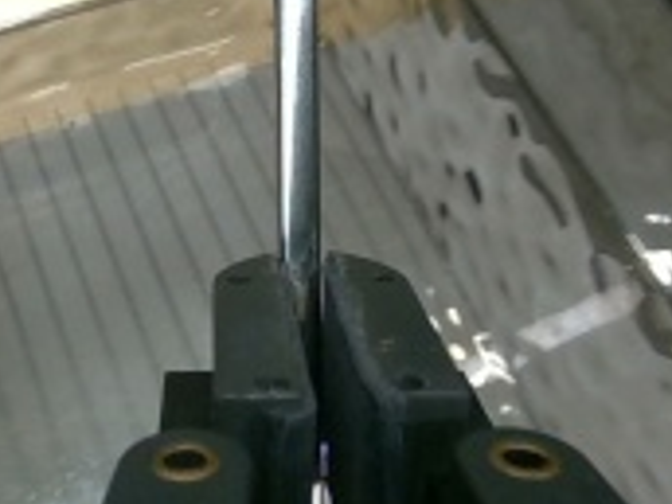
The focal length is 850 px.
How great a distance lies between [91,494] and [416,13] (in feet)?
0.48

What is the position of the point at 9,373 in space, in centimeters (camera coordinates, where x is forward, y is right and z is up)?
(21.6, -8.7, -3.2)

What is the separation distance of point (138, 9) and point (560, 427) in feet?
0.56

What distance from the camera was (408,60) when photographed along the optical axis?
23.4cm

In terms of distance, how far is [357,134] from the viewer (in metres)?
0.27

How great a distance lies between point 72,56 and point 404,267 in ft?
0.39

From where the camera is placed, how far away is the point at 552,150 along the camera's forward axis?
0.19 metres

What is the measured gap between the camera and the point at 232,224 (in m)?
0.25

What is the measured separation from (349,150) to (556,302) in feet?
0.28

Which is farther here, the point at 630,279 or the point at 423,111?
the point at 423,111

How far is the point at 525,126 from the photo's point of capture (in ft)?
0.64

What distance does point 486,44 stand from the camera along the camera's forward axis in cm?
20.1

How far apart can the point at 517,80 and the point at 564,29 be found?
0.06 m

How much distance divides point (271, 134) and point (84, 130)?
0.189 feet

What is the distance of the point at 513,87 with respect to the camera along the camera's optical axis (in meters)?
0.20

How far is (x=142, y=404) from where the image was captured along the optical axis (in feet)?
0.71

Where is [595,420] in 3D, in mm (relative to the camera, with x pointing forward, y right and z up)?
(209, 61, -40)

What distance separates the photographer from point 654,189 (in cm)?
23.4

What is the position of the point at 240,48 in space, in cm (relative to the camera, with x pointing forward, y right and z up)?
(27.4, -3.2, 6.6)
